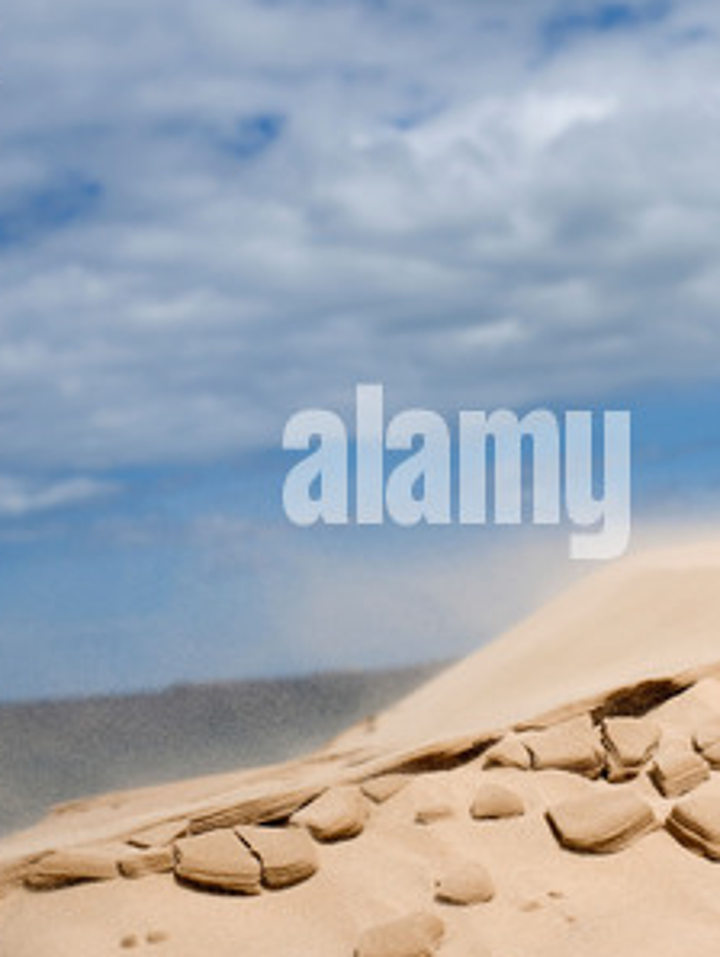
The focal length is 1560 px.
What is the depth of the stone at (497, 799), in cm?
353.1
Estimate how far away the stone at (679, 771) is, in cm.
366.6
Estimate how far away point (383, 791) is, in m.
3.644
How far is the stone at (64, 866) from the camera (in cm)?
335.4
